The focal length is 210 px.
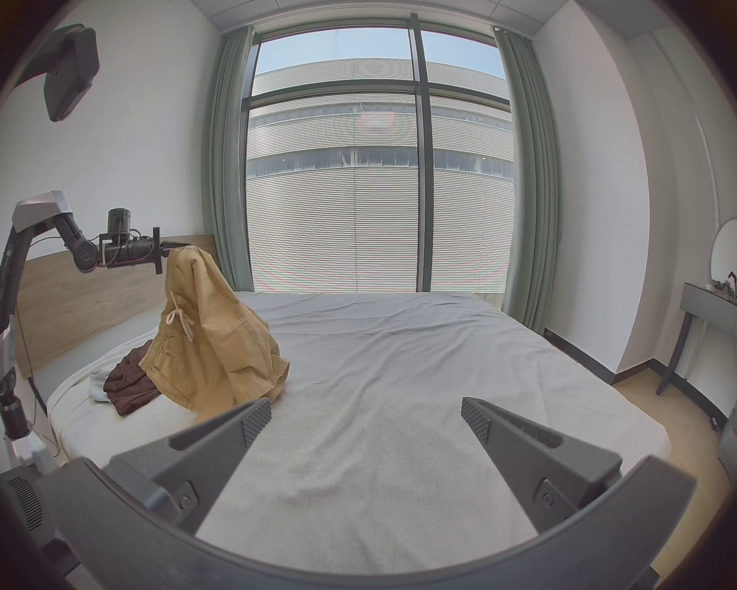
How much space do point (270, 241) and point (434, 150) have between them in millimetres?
1436

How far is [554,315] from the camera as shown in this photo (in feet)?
4.355

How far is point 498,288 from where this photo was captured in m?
1.513

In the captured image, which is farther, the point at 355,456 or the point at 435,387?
the point at 435,387

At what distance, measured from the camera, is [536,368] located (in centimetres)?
53.6

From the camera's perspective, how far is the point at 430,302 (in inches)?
49.18

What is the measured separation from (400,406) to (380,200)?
142.0cm

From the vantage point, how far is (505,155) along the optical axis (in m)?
1.266

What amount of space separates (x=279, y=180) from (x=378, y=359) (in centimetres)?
153.6

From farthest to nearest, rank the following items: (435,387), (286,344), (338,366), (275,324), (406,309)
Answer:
(406,309) → (275,324) → (286,344) → (338,366) → (435,387)

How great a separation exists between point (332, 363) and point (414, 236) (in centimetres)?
123.0

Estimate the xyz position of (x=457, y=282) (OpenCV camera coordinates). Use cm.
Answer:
(68.8, -9.8, 150.7)

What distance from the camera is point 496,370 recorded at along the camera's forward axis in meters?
0.551

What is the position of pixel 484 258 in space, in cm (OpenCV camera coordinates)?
(90.9, -28.2, 146.6)

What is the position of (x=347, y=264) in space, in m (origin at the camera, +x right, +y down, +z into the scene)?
(-0.163, -0.241, 1.584)

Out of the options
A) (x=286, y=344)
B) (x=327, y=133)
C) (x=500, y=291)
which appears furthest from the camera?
(x=500, y=291)

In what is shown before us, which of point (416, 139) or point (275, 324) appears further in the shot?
point (416, 139)

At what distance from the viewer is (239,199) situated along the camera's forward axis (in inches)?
51.22

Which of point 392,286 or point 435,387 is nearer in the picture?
point 435,387

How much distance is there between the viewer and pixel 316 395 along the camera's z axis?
0.486 metres

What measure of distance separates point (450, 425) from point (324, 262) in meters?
1.411

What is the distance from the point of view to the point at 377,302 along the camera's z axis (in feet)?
4.139

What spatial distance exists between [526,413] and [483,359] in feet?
0.858
